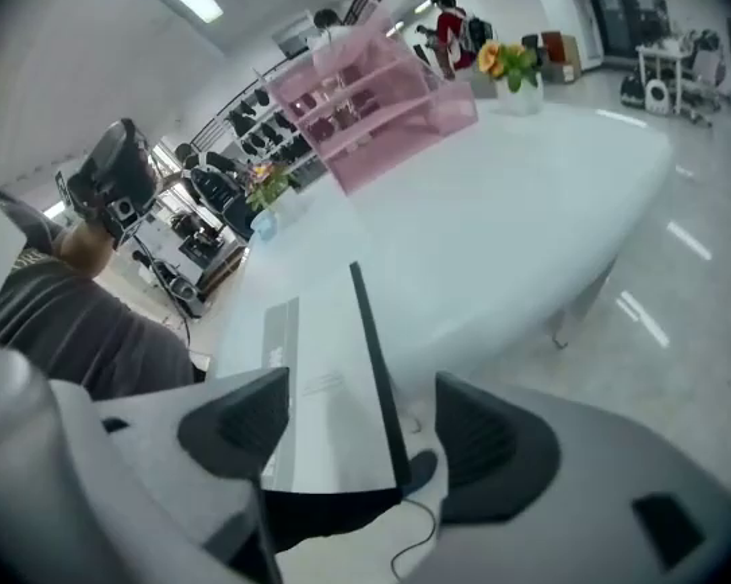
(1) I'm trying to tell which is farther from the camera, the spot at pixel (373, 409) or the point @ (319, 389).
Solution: Of the pair the spot at pixel (373, 409) and the point @ (319, 389), the one farther out is the point @ (319, 389).
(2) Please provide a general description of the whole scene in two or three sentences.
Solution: The photo shows a bright indoor room in which a gripper with dark-tipped jaws is positioned near a flat, light-coloured rectangular object beside a white table. A translucent pink shelf unit and potted flowers stand on the table, and a person in dark clothing is partly visible on the left. In the background there are racks of dark items, assorted equipment and another person wearing red.
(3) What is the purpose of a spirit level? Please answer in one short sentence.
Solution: A spirit level is used to check whether a surface is perfectly horizontal or vertical.
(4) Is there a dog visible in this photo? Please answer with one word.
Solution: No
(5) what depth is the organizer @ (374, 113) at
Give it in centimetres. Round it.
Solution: The organizer @ (374, 113) is at a depth of 28 cm.
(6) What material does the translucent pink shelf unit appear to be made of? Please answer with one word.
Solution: Plastic
